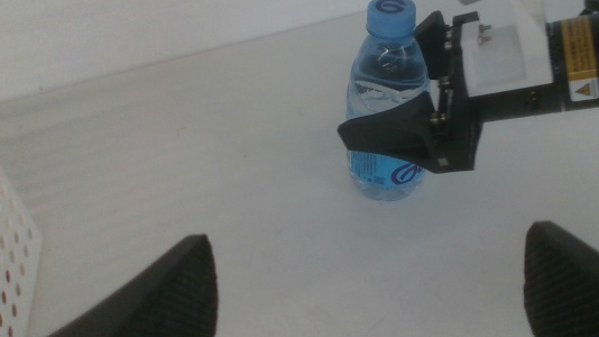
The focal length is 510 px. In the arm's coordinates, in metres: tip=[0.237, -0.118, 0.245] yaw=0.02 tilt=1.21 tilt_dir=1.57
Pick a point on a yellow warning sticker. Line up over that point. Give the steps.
Yellow warning sticker: pixel (580, 45)
Spot straight below the gripper: below the image
Offset right in the image ≈ 0.124 m
Offset up in the image ≈ 0.178 m
Image right, in the arm's axes = (cos(yaw), sin(yaw)) = (cos(0.02), sin(0.02)) = (1.000, 0.020)
Image up, in the arm's axes = (-sin(yaw), cos(yaw)) = (-0.020, 1.000)
Move = offset right * image right + offset up * image up = 0.124 * (1.000, 0.020) + 0.178 * (-0.020, 1.000) = (0.120, 0.180) m
New position = tip + move = (0.237, -0.118) + (0.120, 0.180) = (0.357, 0.062) m
Distance to move = sqrt(0.120^2 + 0.180^2) = 0.216 m
Already lined up (within 0.02 m)? 0.216 >= 0.02, so no
